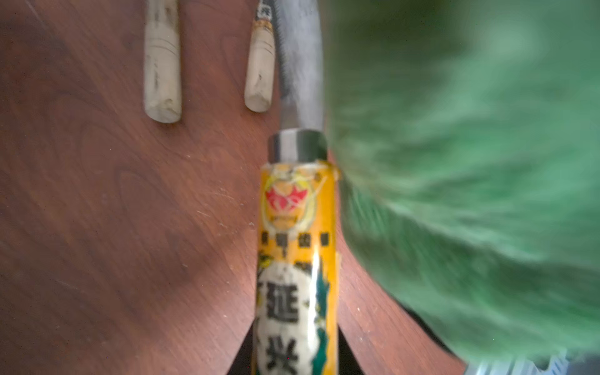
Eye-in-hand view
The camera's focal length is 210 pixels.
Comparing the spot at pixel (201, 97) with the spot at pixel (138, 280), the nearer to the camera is the spot at pixel (138, 280).
